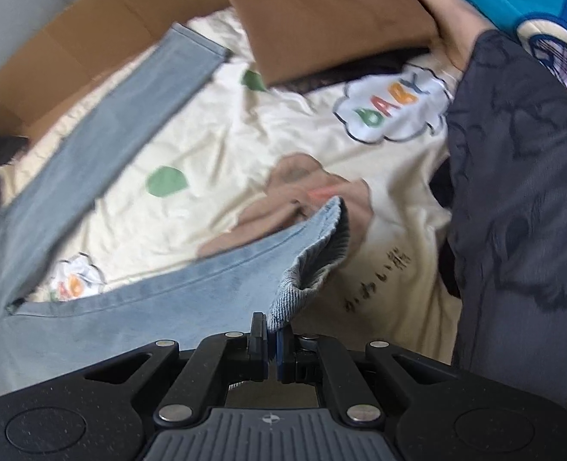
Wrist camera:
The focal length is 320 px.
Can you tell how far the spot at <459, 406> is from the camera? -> 5.2 cm
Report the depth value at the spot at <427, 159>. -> 36.3 cm
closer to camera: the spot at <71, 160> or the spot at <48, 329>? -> the spot at <48, 329>
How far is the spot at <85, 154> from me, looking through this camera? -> 53.5 cm
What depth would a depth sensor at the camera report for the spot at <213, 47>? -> 51.9 cm
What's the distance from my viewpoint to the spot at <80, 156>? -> 53.8 cm
